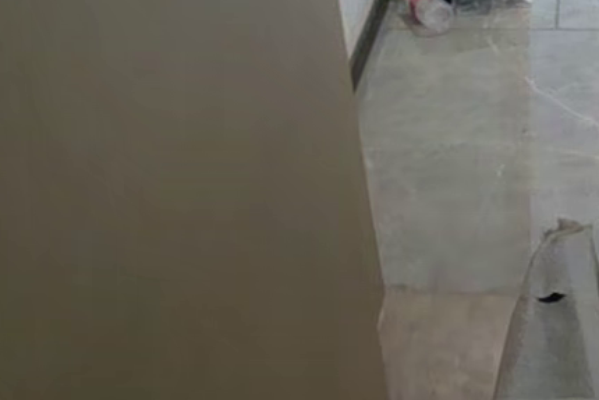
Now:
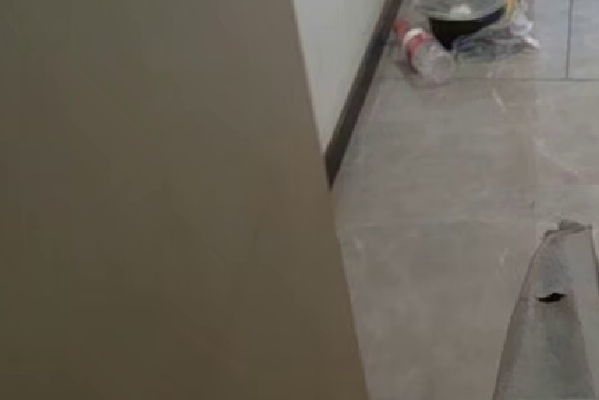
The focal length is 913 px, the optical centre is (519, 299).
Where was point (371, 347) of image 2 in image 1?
[383, 243]
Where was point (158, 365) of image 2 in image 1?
[250, 123]
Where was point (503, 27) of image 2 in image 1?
out of view
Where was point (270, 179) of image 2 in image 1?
[317, 30]
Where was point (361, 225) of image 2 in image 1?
[371, 148]
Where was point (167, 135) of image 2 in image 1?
out of view
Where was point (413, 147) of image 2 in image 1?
[416, 85]
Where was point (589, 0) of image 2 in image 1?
out of view
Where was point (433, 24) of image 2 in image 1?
out of view
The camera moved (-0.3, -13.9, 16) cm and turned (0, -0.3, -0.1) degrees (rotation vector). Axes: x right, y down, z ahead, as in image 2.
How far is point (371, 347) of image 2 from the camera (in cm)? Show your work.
Match in image 1: (383, 243)
Lens distortion: small
Corrected for the turn = (383, 243) rotated by (0, 0.3, 0.1) degrees = (388, 243)
Parallax in y = 243 - 347 = -104 px
Pixels from centre = 243 - 299 = -56 px
Depth = (focal length × move down - pixels from centre × move ahead) / parallax = (913 × (-13.9) - (-56) × 16) / (-104) = (-12690.7 - (-896)) / (-104) = -11794.7 / (-104) = 113.4 cm
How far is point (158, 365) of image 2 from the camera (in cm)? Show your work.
Match in image 1: (250, 123)
Lens distortion: small
Corrected for the turn = (250, 123) rotated by (0, 0.3, 0.1) degrees = (255, 123)
Parallax in y = 123 - 365 = -242 px
Pixels from centre = 123 - 299 = -176 px
Depth = (focal length × move down - pixels from centre × move ahead) / parallax = (913 × (-13.9) - (-176) × 16) / (-242) = (-12690.7 - (-2816)) / (-242) = -9874.7 / (-242) = 40.8 cm
